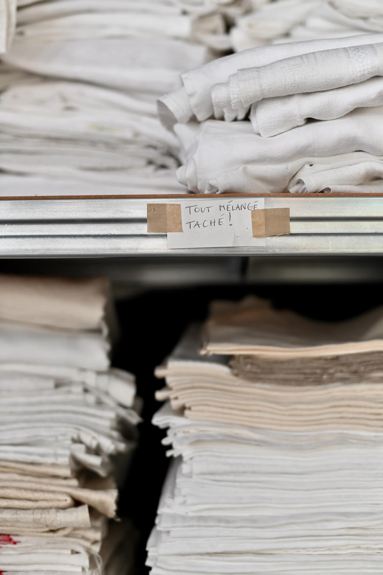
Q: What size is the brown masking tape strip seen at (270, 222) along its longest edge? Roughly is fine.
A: around 4 cm
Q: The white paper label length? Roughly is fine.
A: around 9 cm
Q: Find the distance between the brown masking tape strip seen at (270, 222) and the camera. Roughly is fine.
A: around 74 cm
